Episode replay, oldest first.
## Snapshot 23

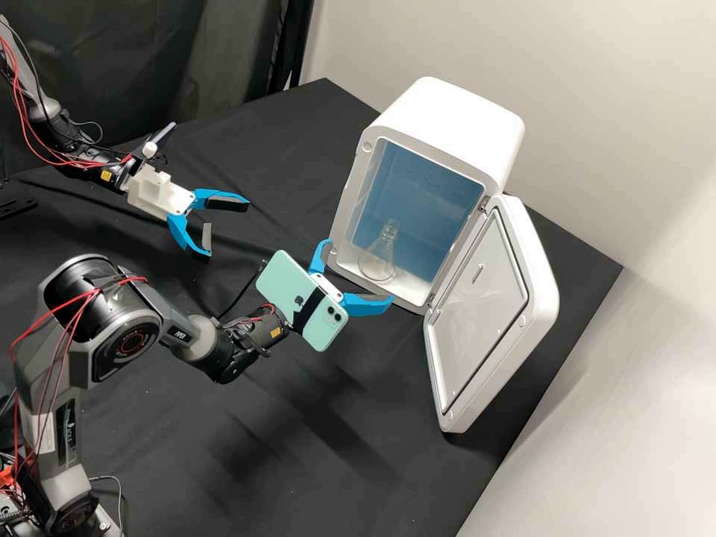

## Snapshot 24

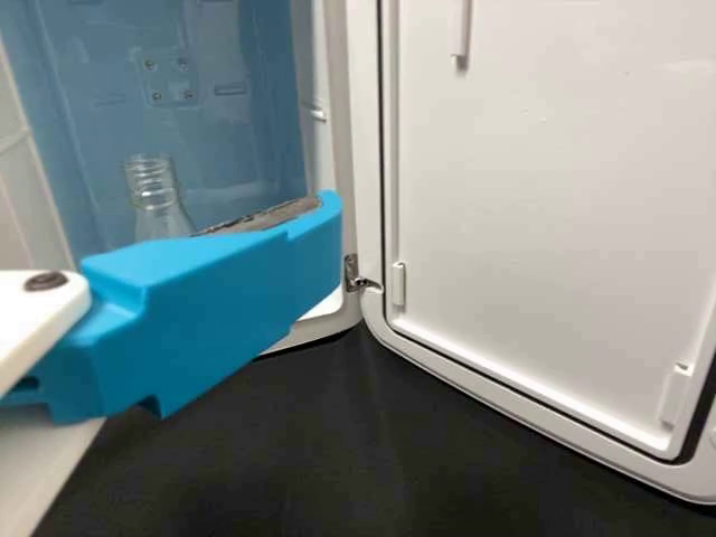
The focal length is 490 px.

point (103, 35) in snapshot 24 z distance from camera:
0.44 m.
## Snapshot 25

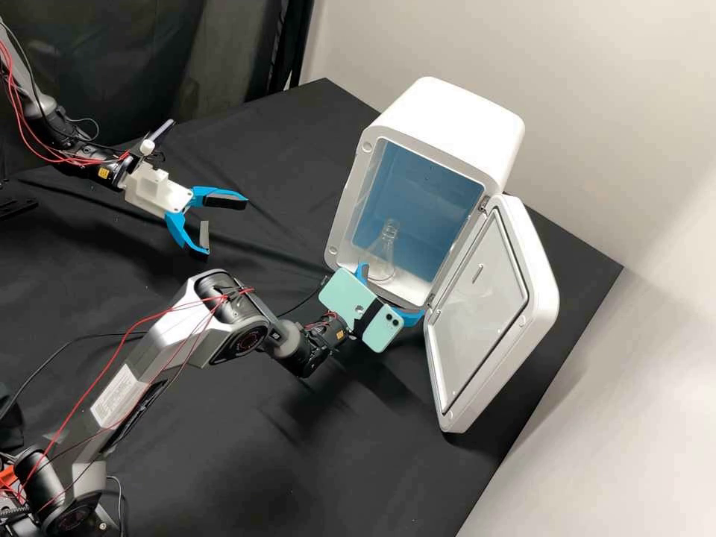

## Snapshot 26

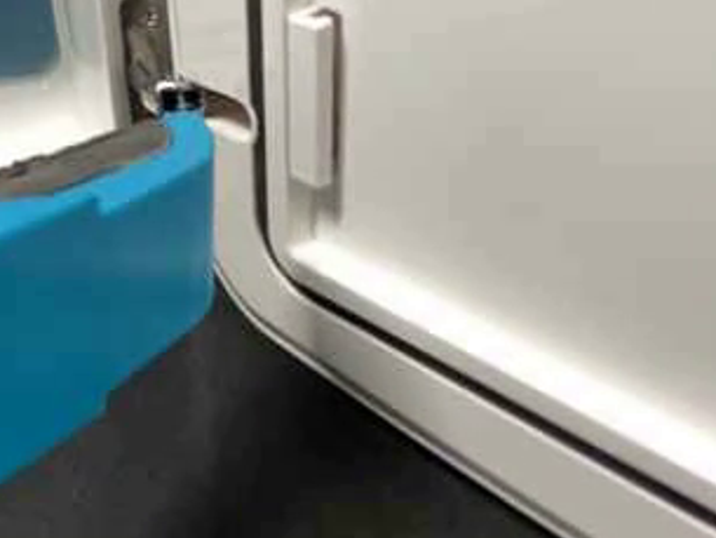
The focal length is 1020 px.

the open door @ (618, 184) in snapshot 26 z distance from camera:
0.15 m.
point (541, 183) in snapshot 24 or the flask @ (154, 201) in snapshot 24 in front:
Point (541, 183) in snapshot 24.
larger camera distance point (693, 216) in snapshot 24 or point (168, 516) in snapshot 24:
Point (168, 516) in snapshot 24.
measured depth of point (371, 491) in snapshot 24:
0.29 m.
